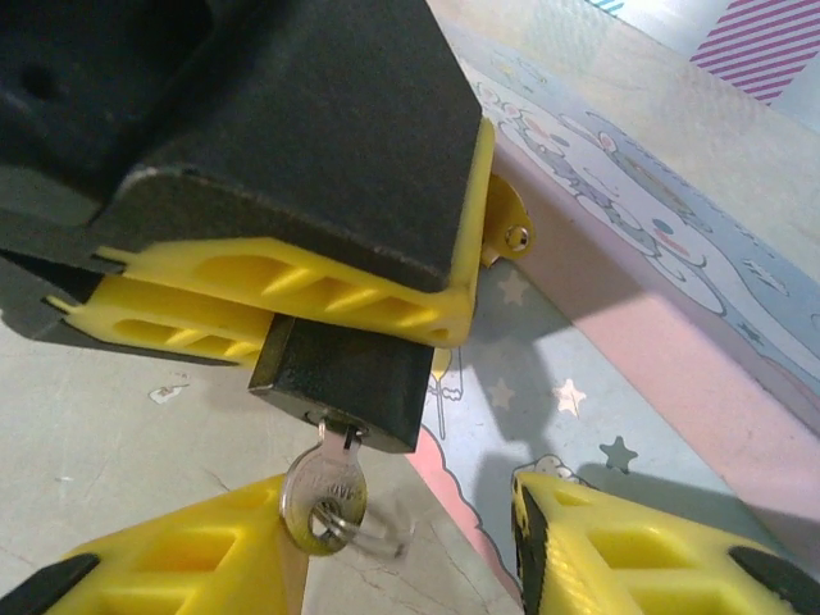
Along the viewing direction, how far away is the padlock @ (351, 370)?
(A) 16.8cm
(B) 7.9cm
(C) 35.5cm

B

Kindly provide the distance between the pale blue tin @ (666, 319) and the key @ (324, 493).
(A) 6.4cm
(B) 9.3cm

A

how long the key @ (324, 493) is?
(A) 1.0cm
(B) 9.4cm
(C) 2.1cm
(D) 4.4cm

C

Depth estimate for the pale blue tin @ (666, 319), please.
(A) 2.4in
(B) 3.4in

B

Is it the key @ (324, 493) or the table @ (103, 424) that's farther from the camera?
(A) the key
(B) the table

B

